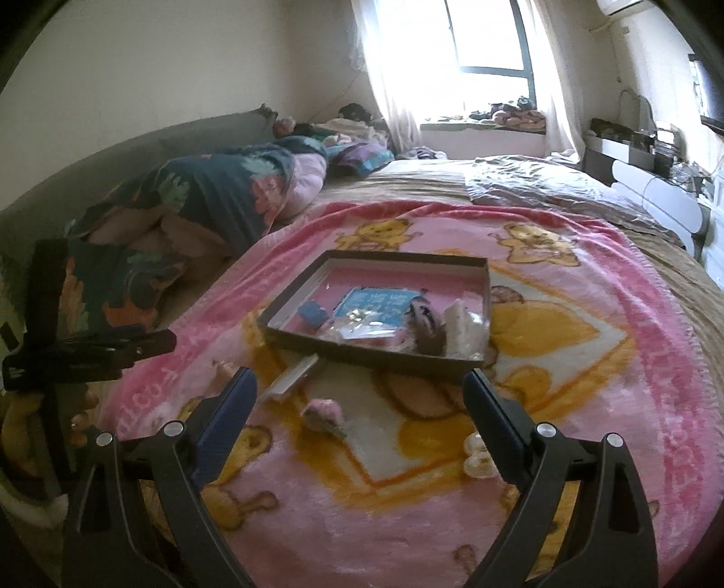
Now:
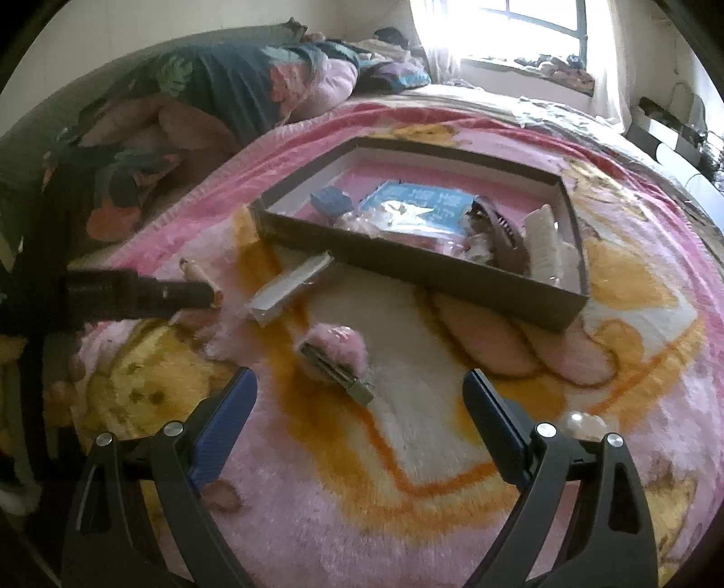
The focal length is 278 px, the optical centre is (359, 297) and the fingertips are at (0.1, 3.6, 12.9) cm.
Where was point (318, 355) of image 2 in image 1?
[314, 416]
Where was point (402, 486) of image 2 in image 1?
[367, 481]
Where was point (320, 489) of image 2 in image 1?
[322, 487]
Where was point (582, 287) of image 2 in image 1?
[482, 354]
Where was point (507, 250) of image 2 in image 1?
[428, 339]
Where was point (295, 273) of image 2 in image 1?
[296, 369]
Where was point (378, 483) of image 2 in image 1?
[354, 481]
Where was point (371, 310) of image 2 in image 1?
[344, 388]
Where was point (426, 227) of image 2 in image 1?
[377, 330]
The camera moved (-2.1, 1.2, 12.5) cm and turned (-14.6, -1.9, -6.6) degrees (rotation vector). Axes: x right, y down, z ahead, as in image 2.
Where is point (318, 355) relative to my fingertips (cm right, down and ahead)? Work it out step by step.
In image 1: (314, 416)
Lens distortion: too large to triangulate
Depth ≈ 14.1 cm
Right of the camera = (x − centre x) × depth ÷ focal length = (318 − 359) × 14.1 ÷ 278 = -2.1 cm
Down from the camera = (y − centre y) × depth ÷ focal length = (355 − 297) × 14.1 ÷ 278 = 2.9 cm
From the fingertips = (right, down, depth) − fingertips = (-2.1, 2.9, 14.1) − (0.1, 3.6, 12.9) = (-2.2, -0.7, 1.2) cm
Between the fingers? maybe
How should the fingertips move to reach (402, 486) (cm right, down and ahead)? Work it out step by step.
In image 1: (367, 481)
Lens distortion: too large to triangulate
Depth ≈ 11.2 cm
Right of the camera ≈ 2.1 cm
Down from the camera ≈ 9.2 cm
From the fingertips = (right, down, depth) − fingertips = (2.1, 9.2, 11.2) − (0.1, 3.6, 12.9) = (2.0, 5.6, -1.7) cm
Between the fingers? no
